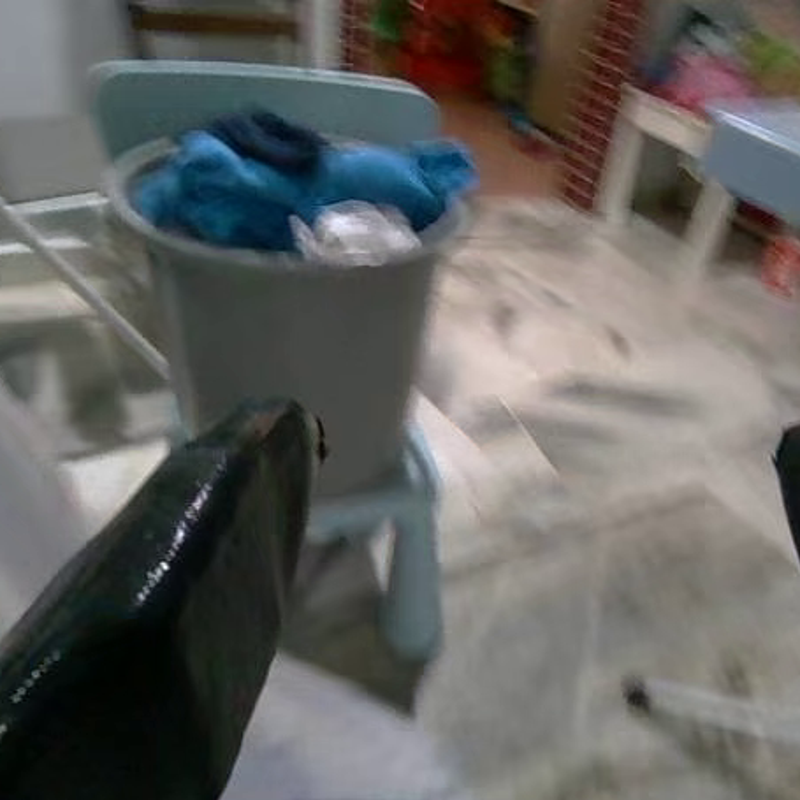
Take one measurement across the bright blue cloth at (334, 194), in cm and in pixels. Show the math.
True span ≈ 25.6 cm
Opposite edges: (138, 187), (449, 199)
Apparent span = sqrt((449 - 138)^2 + (199 - 187)^2) = 311 px
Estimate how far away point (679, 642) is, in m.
1.00
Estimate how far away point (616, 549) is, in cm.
112.1
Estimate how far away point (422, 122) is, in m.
0.83
